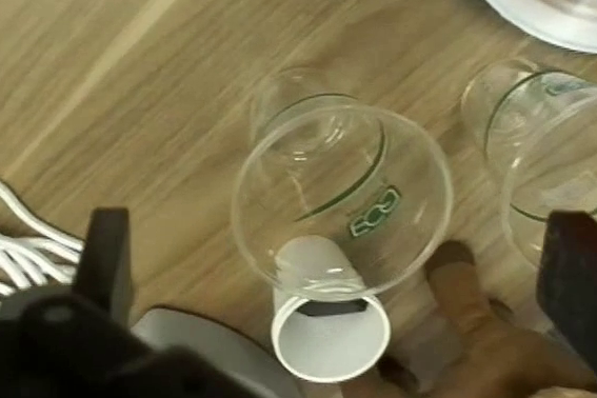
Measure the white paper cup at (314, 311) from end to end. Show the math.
True size: about 7.9 cm
Opposite edges: (275, 259), (362, 374)
Apparent size = sqrt((362 - 275)^2 + (374 - 259)^2) = 144 px
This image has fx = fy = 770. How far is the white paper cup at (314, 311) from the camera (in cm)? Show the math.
Distance from the camera = focal length * true size / apparent size = 770 * 7.9 / 144 = 42.2 cm
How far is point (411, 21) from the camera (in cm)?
41.0
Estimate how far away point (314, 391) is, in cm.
49.4
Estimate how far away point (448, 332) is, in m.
0.501
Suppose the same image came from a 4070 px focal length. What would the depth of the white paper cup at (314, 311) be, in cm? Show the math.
Distance from the camera = focal length * true size / apparent size = 4070 * 7.9 / 144 = 223.3 cm
